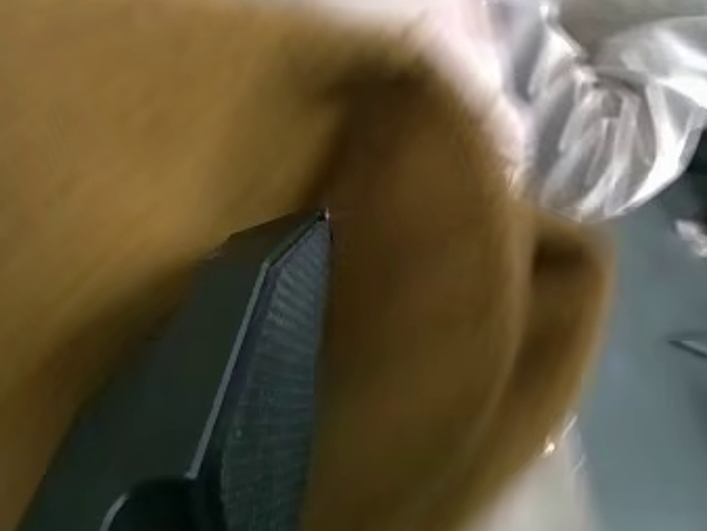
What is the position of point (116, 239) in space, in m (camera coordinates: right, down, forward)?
(-0.023, -0.003, 0.084)

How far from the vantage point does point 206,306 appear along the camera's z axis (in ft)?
0.25

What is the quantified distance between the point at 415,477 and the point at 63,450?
0.04m

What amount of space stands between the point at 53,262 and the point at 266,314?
0.02 meters

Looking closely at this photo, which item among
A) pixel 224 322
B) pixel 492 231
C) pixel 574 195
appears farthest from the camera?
pixel 574 195

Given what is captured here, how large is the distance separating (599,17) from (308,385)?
72.3 centimetres

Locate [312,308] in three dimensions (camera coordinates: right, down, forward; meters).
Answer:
(-0.004, 0.004, 0.091)

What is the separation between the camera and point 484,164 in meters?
0.10

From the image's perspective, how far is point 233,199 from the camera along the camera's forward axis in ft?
0.32

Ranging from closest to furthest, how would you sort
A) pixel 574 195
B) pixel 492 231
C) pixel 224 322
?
pixel 224 322 < pixel 492 231 < pixel 574 195

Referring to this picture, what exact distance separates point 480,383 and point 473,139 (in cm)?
2.9

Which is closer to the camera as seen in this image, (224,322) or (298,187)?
(224,322)

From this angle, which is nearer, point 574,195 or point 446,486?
point 446,486

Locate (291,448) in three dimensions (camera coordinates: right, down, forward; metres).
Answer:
(-0.006, 0.017, 0.082)

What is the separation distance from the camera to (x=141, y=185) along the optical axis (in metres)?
0.09

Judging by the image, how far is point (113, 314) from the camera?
0.08 metres

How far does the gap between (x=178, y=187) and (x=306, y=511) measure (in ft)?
0.12

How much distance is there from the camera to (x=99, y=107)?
0.276 feet

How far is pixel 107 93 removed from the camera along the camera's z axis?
0.09 metres

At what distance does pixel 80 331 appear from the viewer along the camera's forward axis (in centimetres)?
8.0

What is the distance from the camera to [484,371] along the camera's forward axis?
3.75 inches

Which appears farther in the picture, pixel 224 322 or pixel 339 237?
pixel 339 237

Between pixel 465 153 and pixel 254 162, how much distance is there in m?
0.03
